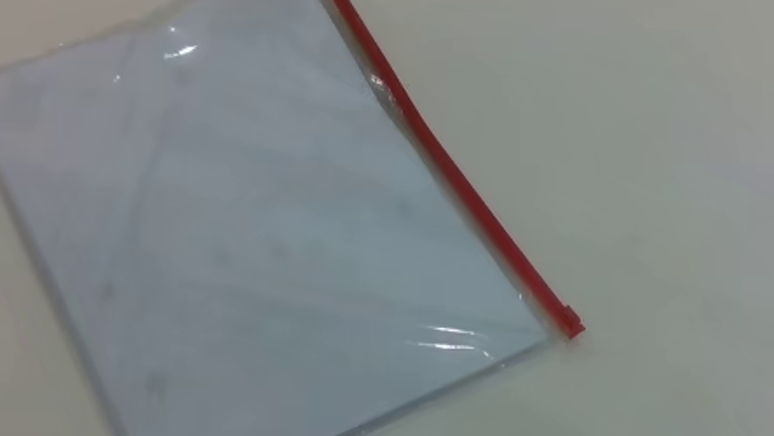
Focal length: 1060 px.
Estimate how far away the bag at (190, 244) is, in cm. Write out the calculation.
Physical span ≈ 23.2 cm
Endpoints: (57, 308), (430, 131)
Span in the image = √((430 − 57)² + (308 − 131)²) = 413 px
Depth = focal length × physical span ÷ span in the image = 1060 × 23.2 ÷ 413 = 59.5 cm
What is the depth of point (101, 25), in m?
0.653
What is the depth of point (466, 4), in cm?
68.4
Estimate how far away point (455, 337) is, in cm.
55.3
